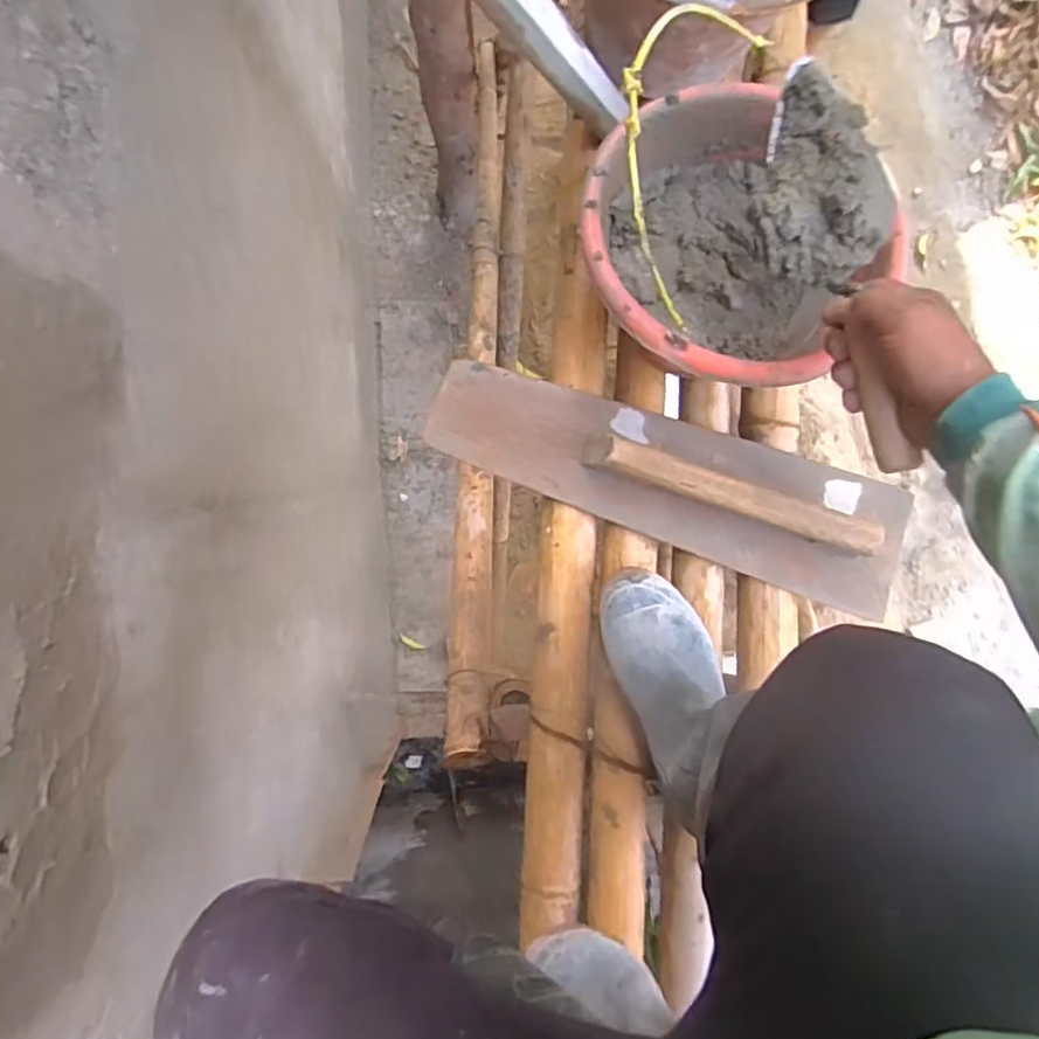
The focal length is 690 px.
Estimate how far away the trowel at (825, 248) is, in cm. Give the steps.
Edge pixels: (840, 89), (879, 469)
Actual size ≈ 27.2 cm
Apparent size = √((879 - 840)² + (469 - 89)²) = 382 px
Depth = focal length · actual size / apparent size = 690 · 27.2 / 382 = 49.1 cm
